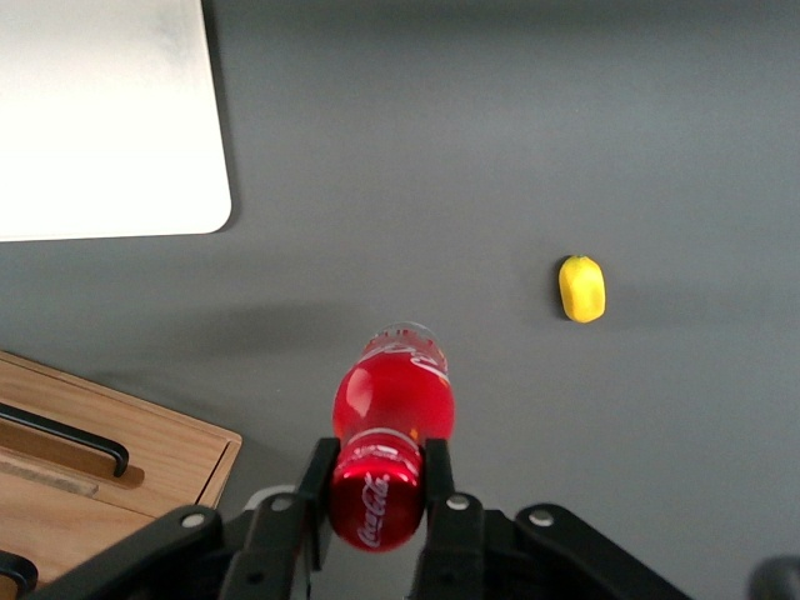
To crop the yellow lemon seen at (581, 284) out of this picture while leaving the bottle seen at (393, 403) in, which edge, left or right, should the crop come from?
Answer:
Right
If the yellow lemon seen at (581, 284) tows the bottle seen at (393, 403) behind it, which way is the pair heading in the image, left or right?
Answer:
Right
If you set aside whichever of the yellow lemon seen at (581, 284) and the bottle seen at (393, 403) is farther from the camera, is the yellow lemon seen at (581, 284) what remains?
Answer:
No
